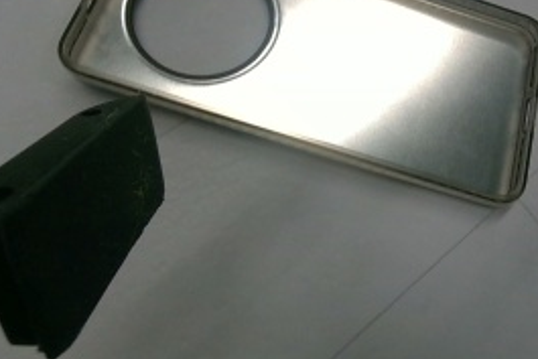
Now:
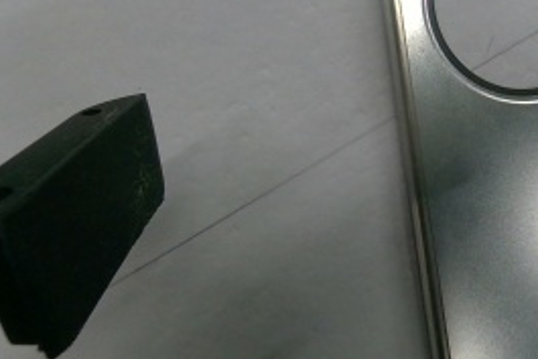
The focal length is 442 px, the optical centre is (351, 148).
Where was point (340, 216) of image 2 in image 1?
hidden
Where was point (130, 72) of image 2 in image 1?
out of view
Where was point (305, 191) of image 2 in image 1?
hidden
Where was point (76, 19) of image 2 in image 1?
out of view
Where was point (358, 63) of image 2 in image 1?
hidden
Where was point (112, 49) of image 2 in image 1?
out of view
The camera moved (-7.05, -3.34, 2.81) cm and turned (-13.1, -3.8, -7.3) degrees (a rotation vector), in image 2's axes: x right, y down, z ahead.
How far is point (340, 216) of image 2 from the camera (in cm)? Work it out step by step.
In image 1: hidden, so can't triangulate
Depth: about 11.8 cm
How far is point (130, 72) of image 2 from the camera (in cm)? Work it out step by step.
In image 1: out of view, so can't triangulate
Depth: about 11.4 cm
